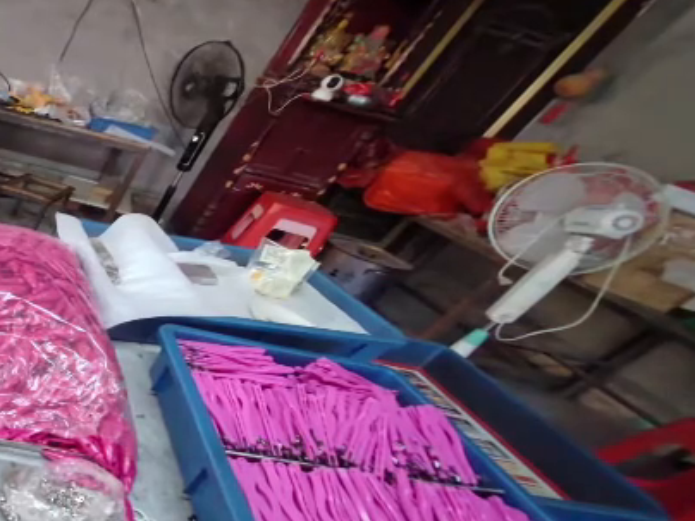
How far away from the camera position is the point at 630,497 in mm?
986

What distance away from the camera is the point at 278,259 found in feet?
3.170

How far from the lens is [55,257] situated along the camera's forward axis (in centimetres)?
53.0

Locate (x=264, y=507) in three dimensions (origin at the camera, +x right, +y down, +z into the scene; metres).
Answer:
(-0.045, 0.225, 0.387)

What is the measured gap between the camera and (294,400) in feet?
1.778

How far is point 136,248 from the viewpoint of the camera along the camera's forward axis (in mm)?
726

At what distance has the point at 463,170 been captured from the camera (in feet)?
9.324

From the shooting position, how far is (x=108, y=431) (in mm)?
406

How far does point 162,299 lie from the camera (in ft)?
2.064

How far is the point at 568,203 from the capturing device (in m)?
2.207
